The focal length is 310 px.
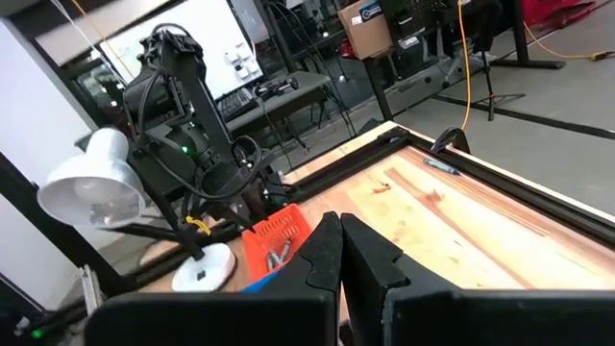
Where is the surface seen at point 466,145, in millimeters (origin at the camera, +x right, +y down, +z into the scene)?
(307, -54, 623)

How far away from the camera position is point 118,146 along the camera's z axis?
1.638 feet

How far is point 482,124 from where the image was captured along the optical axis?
7.535 feet

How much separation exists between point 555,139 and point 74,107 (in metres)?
4.05

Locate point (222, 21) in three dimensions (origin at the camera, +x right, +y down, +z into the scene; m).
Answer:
(-0.834, -1.383, 2.834)

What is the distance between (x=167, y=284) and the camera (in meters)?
0.65

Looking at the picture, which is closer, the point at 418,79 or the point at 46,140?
the point at 46,140

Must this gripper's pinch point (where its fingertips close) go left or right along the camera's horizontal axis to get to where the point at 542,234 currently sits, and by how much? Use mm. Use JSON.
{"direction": "right", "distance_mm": 271}

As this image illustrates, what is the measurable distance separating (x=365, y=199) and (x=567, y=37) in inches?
138.21

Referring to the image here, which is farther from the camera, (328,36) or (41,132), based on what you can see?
(328,36)

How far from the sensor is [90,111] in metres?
3.17

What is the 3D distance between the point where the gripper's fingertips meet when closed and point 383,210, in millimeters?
462

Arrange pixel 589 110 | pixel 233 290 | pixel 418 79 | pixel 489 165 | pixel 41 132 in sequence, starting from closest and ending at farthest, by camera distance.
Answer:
1. pixel 489 165
2. pixel 233 290
3. pixel 589 110
4. pixel 41 132
5. pixel 418 79

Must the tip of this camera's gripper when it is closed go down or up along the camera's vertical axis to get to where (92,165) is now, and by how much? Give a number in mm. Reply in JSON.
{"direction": "up", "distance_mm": 28}

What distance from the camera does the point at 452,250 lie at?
41.7 centimetres

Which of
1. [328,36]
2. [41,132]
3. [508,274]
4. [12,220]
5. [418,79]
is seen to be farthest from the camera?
[418,79]

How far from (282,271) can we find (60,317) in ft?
2.93

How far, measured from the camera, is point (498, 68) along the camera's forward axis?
304.0 cm

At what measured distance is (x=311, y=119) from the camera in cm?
385.7

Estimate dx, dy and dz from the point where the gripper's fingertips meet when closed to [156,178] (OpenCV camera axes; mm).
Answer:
(-215, -11, 294)

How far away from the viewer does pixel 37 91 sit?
275.0 cm

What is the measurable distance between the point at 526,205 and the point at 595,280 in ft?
0.43

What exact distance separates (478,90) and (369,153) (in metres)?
2.49

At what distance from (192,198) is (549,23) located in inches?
162.64

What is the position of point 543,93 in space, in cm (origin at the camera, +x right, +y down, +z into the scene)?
(170.8, -58.7, 229.2)

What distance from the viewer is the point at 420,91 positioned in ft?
11.13
